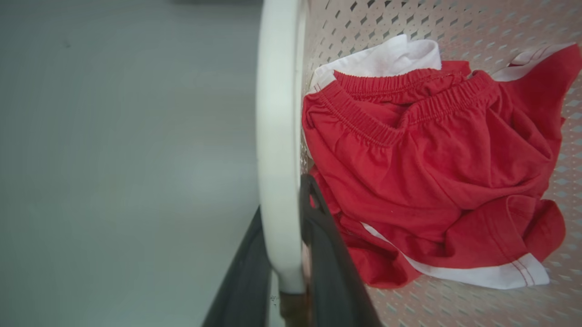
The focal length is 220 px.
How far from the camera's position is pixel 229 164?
0.23 m

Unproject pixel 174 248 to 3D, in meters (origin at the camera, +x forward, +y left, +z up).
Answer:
(0.224, 0.118, -0.075)

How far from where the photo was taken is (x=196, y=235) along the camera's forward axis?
22.6 cm

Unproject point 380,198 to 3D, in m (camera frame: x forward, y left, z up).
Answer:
(0.182, -0.075, -0.019)

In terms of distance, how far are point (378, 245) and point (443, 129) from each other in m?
0.10

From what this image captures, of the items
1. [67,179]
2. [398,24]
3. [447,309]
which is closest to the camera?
[447,309]

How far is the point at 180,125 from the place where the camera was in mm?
230

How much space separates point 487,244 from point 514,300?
4.3cm

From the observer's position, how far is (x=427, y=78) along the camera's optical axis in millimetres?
171

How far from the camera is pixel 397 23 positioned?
0.17 metres

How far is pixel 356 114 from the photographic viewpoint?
16.3 cm

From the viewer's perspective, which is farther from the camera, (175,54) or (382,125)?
(175,54)

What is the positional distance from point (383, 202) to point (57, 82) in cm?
34.6

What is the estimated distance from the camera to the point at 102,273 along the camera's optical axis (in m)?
0.22

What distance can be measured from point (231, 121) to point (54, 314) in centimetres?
27.5

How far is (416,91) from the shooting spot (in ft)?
0.57

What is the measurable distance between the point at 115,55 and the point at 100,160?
0.371 feet

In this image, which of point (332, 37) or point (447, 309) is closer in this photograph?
point (447, 309)

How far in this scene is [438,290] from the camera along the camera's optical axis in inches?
6.53

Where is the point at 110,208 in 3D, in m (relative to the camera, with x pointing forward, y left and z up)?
(0.219, 0.183, -0.035)

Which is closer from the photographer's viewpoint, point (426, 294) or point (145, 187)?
point (426, 294)

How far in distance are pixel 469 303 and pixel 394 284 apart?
0.06 m

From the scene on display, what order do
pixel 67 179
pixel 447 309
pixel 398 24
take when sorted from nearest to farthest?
1. pixel 447 309
2. pixel 398 24
3. pixel 67 179
